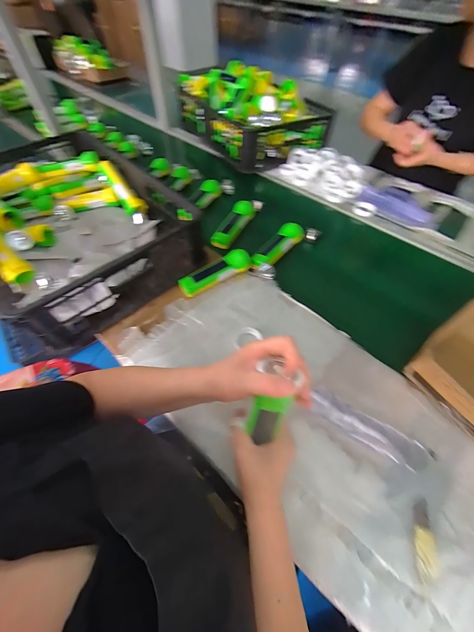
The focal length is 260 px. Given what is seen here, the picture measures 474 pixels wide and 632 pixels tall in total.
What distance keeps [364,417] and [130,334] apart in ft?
1.447

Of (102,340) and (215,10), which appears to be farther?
(215,10)

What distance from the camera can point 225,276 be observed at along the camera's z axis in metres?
0.570

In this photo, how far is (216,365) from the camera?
0.321 meters

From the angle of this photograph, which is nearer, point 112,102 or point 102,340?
point 102,340

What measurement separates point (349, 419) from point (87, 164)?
76.0cm

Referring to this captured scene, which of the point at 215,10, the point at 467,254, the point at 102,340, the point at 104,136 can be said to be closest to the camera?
the point at 102,340

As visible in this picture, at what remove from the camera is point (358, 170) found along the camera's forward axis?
2.611ft

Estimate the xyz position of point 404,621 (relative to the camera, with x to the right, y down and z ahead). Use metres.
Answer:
(0.196, 0.357, 0.299)

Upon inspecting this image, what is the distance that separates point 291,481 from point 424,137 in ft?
2.841

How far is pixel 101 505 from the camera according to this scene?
0.608 ft

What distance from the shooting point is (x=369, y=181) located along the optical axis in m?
0.794

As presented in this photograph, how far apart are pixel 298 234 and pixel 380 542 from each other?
59.0cm

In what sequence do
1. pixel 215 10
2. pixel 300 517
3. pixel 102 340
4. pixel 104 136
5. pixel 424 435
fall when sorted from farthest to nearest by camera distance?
pixel 215 10, pixel 104 136, pixel 102 340, pixel 424 435, pixel 300 517

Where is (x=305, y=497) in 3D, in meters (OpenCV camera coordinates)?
(0.096, 0.255, 0.358)

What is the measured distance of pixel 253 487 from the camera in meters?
0.306

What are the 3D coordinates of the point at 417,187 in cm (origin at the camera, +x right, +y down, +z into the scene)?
(54.4, -38.7, 77.0)

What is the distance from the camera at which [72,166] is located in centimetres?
58.4

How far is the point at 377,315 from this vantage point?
2.470 ft

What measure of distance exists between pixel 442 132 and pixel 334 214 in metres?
0.316

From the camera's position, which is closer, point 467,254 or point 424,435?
point 424,435

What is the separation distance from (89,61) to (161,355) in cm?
78.7

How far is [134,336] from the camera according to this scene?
0.487m
